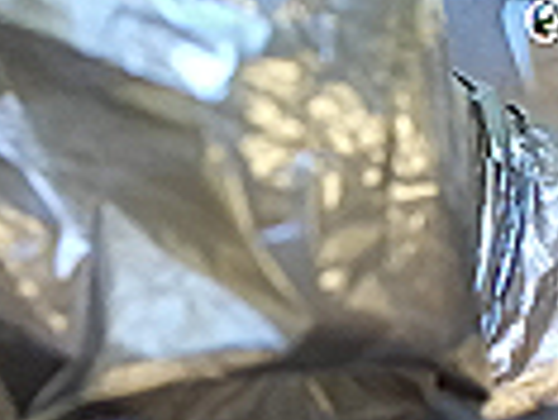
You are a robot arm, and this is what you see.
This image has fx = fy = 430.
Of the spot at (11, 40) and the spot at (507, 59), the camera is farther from the spot at (507, 59).
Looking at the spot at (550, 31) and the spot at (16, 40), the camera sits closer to the spot at (16, 40).
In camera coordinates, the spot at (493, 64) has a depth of 53.3 cm.
